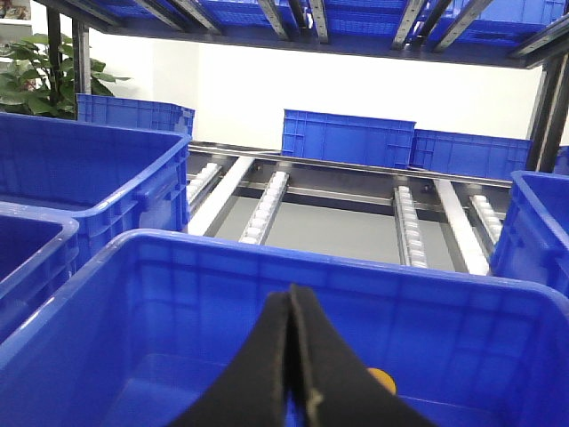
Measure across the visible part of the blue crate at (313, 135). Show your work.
Physical size ≈ 43.0 cm
Edge pixels: (283, 132), (411, 145)
Size in the image = sqrt((411 - 283)^2 + (145 - 132)^2) = 129 px
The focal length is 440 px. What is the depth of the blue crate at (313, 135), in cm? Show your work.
Distance from the camera = focal length * physical size / size in the image = 440 * 43.0 / 129 = 146.7 cm
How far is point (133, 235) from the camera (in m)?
0.445
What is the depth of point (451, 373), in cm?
45.5
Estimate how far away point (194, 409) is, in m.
0.066
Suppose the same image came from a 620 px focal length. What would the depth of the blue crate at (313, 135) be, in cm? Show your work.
Distance from the camera = focal length * physical size / size in the image = 620 * 43.0 / 129 = 206.7 cm
